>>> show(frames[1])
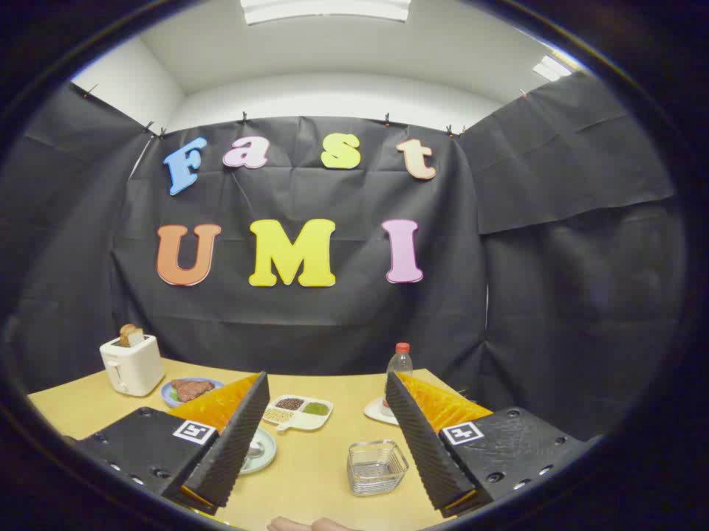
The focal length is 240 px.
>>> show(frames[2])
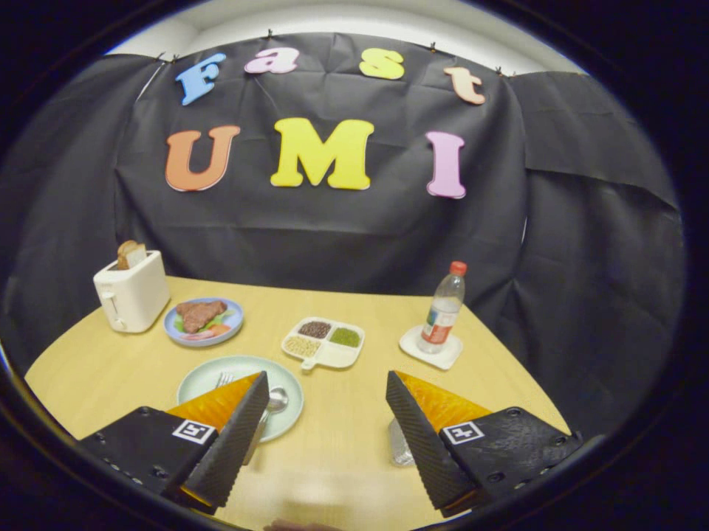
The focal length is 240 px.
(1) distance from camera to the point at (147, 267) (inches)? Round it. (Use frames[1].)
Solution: 30
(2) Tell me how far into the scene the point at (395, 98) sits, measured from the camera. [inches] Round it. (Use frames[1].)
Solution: 44
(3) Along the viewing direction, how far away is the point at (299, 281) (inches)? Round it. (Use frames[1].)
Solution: 37
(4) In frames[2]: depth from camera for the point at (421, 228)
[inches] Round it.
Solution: 34
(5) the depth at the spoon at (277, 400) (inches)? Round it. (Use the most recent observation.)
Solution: 12
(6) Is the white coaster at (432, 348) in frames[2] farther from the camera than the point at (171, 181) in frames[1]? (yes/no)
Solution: no
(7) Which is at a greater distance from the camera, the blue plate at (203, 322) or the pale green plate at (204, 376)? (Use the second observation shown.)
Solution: blue plate
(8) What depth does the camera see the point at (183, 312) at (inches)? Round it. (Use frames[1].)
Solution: 31
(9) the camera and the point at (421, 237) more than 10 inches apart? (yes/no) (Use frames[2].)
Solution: yes
